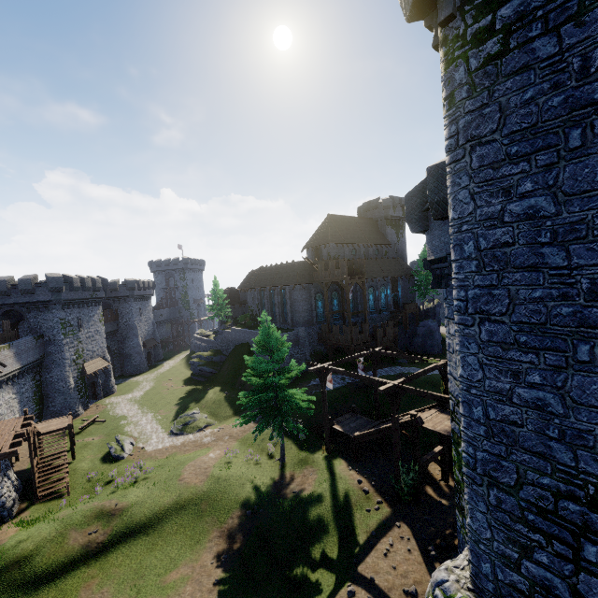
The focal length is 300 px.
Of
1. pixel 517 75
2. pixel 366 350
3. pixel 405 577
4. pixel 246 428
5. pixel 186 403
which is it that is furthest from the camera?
pixel 186 403

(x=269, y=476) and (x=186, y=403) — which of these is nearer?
(x=269, y=476)

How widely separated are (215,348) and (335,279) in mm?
27532

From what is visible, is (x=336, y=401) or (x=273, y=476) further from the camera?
(x=336, y=401)

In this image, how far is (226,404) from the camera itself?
34625 millimetres

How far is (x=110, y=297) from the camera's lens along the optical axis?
5406cm

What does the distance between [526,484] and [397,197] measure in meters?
56.6

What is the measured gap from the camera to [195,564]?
49.4 ft

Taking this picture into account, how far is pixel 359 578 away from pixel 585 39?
18.4m

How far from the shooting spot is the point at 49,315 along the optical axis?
35.1 meters

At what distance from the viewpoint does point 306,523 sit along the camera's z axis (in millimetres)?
16312

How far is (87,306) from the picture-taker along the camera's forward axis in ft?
134

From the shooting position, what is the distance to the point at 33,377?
108 ft

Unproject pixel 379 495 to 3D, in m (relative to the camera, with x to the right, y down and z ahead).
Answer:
(4.76, 11.57, 17.59)

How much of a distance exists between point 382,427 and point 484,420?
13989mm

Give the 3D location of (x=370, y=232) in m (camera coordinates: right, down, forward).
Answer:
(13.02, -12.17, 54.47)

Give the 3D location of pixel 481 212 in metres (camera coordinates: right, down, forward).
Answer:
(3.78, -1.79, 6.19)

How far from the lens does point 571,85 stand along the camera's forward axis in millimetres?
4945

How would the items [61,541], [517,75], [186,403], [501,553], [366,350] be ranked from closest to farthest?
[517,75] < [501,553] < [61,541] < [366,350] < [186,403]

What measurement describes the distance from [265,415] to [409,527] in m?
10.3

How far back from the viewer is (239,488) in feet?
63.9

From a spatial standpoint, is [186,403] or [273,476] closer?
[273,476]

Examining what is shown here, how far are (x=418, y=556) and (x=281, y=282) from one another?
32.8m
